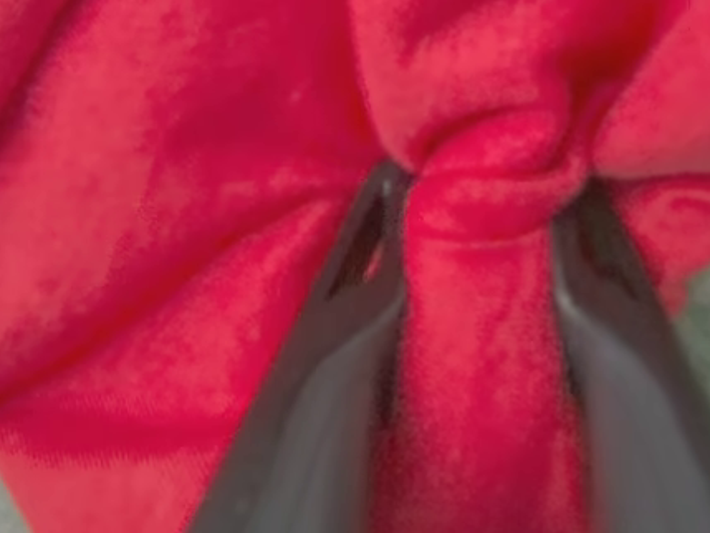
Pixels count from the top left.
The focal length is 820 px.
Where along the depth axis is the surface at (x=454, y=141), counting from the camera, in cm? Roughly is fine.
8 centimeters

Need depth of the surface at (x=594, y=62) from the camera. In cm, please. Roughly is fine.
8 centimeters

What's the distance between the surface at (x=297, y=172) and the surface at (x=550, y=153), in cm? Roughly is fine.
4 centimeters

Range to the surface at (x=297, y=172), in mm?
104 millimeters

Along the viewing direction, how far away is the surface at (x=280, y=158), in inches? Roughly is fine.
4 inches

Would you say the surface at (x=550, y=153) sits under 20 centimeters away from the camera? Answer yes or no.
yes

